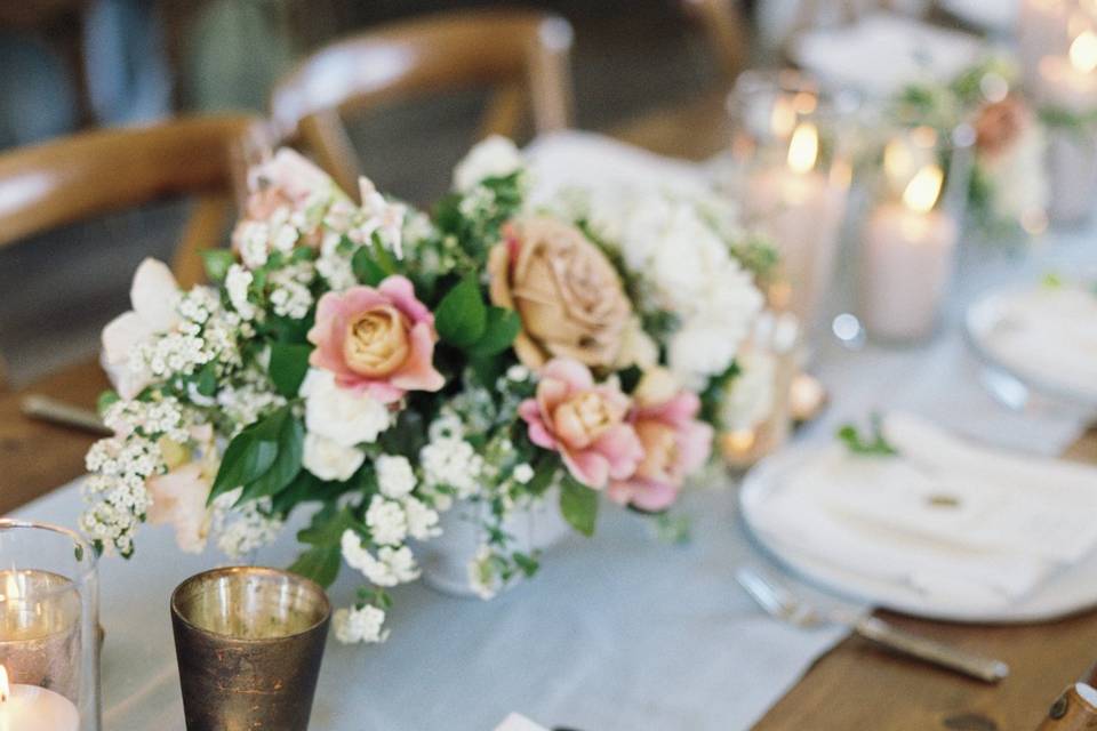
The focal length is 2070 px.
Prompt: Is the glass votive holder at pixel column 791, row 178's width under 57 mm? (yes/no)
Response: No

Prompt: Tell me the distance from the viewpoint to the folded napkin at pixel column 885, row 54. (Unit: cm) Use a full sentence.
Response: The distance between the lens and the folded napkin at pixel column 885, row 54 is 225.8 cm.

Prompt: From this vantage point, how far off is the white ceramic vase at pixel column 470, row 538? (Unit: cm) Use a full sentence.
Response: The white ceramic vase at pixel column 470, row 538 sits 127.6 cm from the camera.

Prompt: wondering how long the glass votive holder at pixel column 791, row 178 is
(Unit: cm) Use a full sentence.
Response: The estimate for the length of the glass votive holder at pixel column 791, row 178 is 20.4 cm.

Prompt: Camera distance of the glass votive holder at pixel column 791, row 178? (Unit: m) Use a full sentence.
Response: The glass votive holder at pixel column 791, row 178 sits 1.633 m from the camera.

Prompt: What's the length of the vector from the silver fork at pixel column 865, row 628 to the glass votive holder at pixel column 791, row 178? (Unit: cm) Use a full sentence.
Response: Measured in 3D, the distance from the silver fork at pixel column 865, row 628 to the glass votive holder at pixel column 791, row 178 is 46.2 cm.

